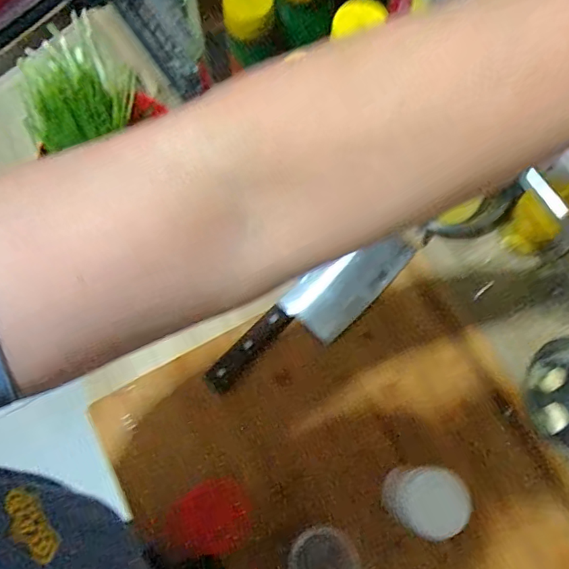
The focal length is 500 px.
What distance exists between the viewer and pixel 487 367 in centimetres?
55.2

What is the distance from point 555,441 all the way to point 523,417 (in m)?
0.040

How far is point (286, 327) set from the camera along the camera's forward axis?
58.4 cm

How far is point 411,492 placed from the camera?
447 mm

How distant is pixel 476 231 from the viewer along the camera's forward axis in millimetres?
648

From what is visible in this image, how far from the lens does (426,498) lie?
443mm

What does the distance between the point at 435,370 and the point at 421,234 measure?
0.176 m

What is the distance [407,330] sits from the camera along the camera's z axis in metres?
0.602

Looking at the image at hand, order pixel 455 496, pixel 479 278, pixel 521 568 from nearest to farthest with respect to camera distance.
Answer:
pixel 455 496, pixel 521 568, pixel 479 278

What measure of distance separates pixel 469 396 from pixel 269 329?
23.4 centimetres

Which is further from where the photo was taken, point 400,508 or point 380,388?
point 380,388

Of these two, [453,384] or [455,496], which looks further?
[453,384]

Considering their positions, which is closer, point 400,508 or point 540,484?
point 400,508

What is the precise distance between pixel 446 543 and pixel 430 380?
0.551 ft

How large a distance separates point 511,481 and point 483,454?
37 mm

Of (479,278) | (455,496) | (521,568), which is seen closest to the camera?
(455,496)

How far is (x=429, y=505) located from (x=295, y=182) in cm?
37.9

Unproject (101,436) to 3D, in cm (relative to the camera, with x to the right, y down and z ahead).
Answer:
(-19.8, 16.4, 53.8)

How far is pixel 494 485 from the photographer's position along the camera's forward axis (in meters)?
0.532

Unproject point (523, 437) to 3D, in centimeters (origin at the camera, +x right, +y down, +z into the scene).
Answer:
(25.7, 16.5, 53.6)

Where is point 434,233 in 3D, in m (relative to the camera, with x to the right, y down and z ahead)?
(0.192, -0.065, 0.637)

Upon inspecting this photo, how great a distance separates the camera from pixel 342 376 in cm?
57.8

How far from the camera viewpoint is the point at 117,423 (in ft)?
1.791
